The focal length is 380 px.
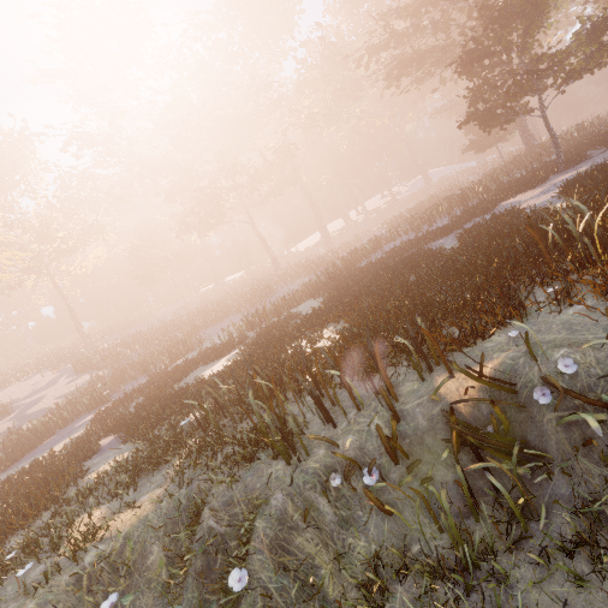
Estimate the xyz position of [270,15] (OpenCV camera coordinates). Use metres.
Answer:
(-4.16, -36.95, 48.36)

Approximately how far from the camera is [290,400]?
25.6 feet

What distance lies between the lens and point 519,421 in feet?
16.2

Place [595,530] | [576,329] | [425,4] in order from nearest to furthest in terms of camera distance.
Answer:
[595,530], [576,329], [425,4]

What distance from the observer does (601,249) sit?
6.95m

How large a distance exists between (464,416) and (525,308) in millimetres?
2172

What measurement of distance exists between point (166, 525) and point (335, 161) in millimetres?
71004

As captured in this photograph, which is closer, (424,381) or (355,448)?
(355,448)

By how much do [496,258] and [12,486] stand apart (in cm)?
1834

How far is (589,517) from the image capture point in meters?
3.79

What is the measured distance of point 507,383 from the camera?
5.12 metres

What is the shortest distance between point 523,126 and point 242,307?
29.1 metres

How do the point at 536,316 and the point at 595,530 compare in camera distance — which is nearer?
the point at 595,530

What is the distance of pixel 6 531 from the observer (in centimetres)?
992

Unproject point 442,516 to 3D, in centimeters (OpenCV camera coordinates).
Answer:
(153, 232, 425)

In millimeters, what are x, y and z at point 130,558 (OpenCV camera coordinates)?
(-2911, 4269, 6608)

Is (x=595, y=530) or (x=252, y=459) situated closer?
(x=595, y=530)

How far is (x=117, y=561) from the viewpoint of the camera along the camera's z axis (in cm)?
658

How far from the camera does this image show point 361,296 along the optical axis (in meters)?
13.8

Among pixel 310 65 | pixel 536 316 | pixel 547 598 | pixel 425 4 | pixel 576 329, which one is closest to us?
pixel 547 598

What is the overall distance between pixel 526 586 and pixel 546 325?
3.60 m

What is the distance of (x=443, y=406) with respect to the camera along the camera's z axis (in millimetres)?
5534

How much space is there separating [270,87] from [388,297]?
38.2 metres
